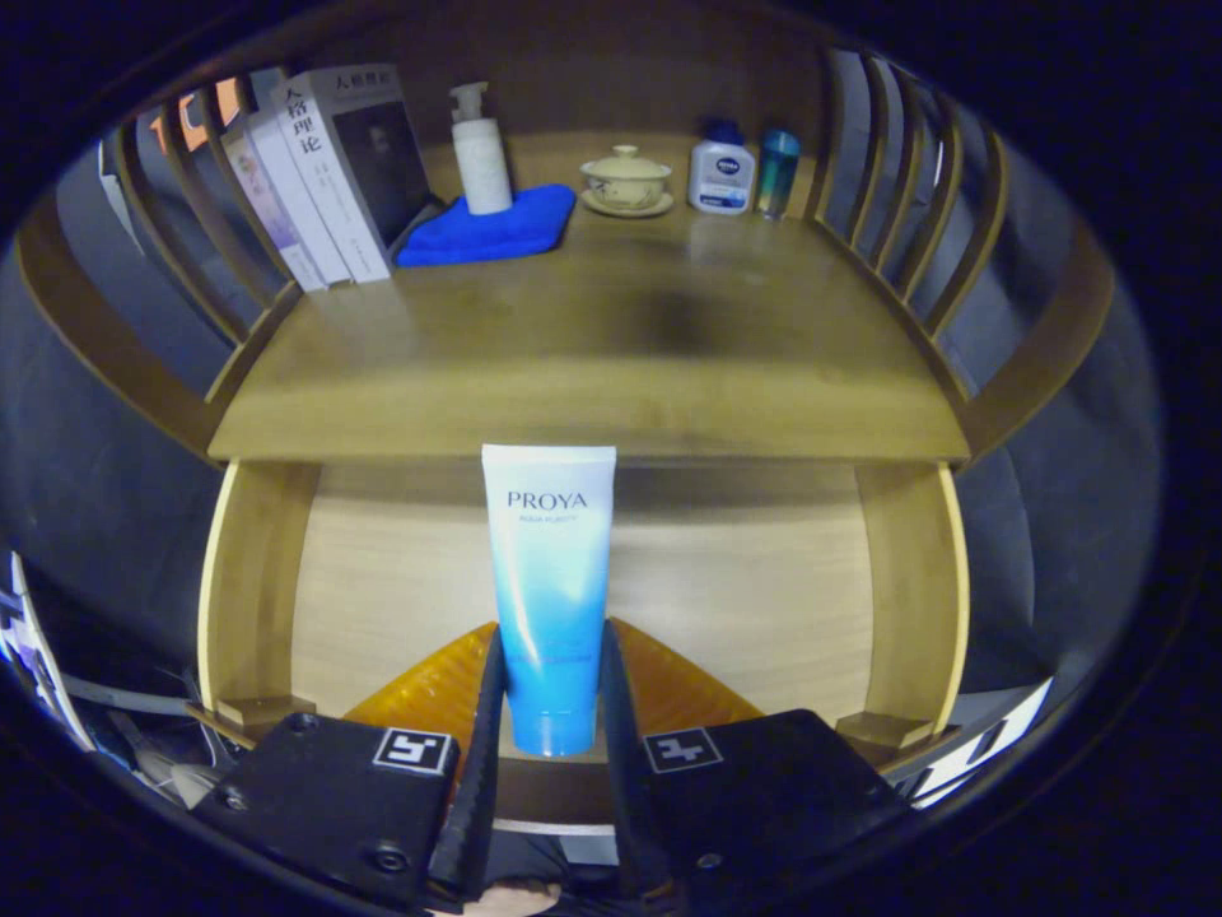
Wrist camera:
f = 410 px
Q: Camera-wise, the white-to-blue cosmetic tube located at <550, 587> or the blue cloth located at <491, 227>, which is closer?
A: white-to-blue cosmetic tube
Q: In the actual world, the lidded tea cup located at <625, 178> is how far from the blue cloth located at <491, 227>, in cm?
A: 12.8
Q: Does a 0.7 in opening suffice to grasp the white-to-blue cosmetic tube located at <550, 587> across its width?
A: No
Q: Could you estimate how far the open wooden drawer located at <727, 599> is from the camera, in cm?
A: 26.2
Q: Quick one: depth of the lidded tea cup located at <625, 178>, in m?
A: 0.264
